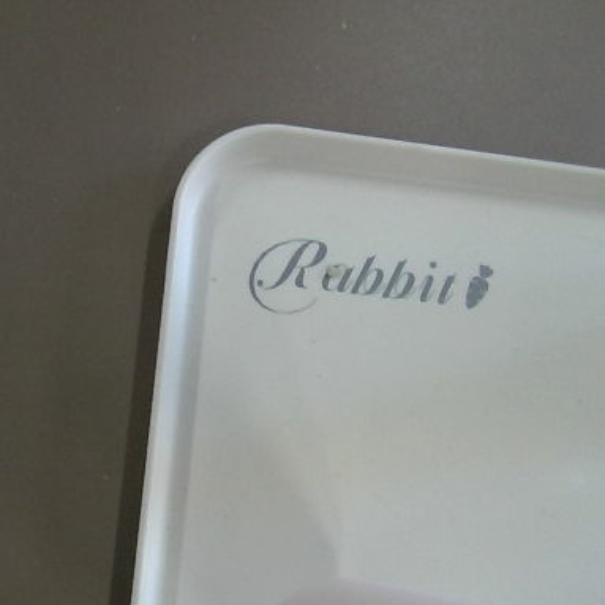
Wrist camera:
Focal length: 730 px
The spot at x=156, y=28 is 0 mm above the table.
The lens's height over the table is 248 mm.
